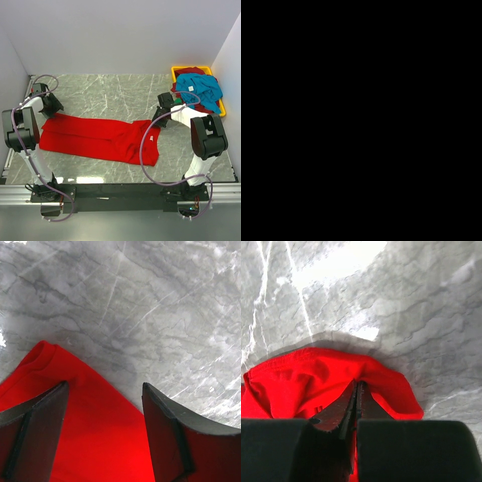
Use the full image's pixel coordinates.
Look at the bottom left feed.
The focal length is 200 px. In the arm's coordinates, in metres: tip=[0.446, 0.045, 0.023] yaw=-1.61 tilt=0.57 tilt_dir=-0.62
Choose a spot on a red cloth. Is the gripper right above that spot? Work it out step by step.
Red cloth: pixel (92, 421)
Spot straight below the gripper: (99, 379)
Offset right in the image ~ -0.006 m
Offset up in the image ~ -0.049 m
Image right, in the arm's axes = (cos(yaw), sin(yaw)) = (cos(-1.61), sin(-1.61)) = (-0.039, -0.999)
Image up, in the arm's axes = (-sin(yaw), cos(yaw)) = (0.999, -0.039)
Move = offset right * image right + offset up * image up = -0.006 * (-0.039, -0.999) + (-0.049) * (0.999, -0.039) = (-0.049, 0.008) m
Goal = tip + move = (0.446, 0.045) + (-0.049, 0.008) = (0.397, 0.053) m
Distance to move = sqrt((-0.049)**2 + 0.008**2) = 0.050 m
Lined up (within 0.02 m)? 0.050 >= 0.02, so no
